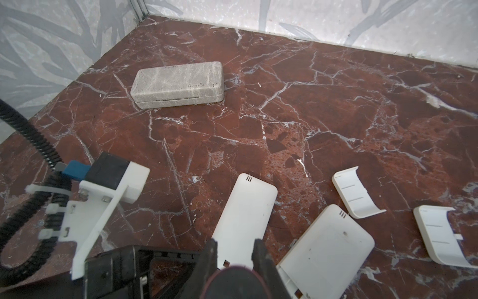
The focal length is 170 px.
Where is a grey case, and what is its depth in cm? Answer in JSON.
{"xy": [178, 84], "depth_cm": 28.9}
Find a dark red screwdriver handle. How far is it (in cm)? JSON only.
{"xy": [234, 283], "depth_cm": 6.6}
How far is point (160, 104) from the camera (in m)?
0.306
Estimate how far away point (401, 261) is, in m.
0.181
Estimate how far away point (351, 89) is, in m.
0.295
